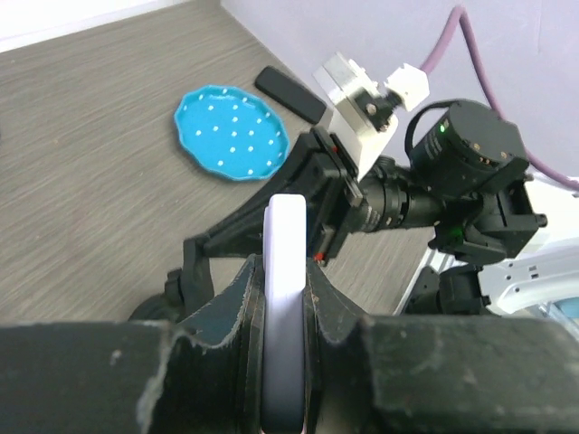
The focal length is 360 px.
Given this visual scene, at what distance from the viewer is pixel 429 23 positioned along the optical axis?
613 millimetres

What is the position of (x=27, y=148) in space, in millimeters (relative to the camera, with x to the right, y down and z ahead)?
(-345, -92, 461)

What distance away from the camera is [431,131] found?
10.23 inches

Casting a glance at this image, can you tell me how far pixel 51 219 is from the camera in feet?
1.425

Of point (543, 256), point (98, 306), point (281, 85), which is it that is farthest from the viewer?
point (281, 85)

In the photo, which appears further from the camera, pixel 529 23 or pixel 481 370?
pixel 529 23

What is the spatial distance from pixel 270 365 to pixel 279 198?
0.051 meters

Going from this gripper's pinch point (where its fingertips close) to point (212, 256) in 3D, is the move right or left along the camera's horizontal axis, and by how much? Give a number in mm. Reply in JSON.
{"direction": "left", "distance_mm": 59}

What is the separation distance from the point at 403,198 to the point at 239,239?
0.136 m

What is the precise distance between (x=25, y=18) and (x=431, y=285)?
792 millimetres

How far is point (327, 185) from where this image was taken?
0.799ft

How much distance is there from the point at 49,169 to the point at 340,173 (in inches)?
16.32

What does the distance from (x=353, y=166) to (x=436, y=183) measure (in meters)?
0.069

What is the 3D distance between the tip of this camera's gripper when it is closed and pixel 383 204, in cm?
15.6

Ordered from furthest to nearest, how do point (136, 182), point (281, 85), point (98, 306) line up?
point (281, 85), point (136, 182), point (98, 306)

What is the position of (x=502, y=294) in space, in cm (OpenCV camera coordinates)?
(27.6, 9.8, 45.8)

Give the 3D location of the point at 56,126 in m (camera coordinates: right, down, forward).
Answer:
(-0.327, -0.130, 0.491)

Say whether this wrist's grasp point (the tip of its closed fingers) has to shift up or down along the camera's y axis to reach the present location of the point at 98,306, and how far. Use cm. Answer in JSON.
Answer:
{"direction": "down", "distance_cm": 8.4}

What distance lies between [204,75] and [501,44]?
51.1cm

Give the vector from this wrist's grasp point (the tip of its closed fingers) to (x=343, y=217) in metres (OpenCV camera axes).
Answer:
(0.042, -0.019, 0.109)

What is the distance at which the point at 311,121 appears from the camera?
71.8 centimetres

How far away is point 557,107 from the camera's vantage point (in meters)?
0.579

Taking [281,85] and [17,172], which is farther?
[281,85]

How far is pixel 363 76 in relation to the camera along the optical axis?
0.712ft

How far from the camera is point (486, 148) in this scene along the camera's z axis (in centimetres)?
23.7

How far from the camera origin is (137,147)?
53.0 cm

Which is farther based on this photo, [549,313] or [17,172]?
[549,313]
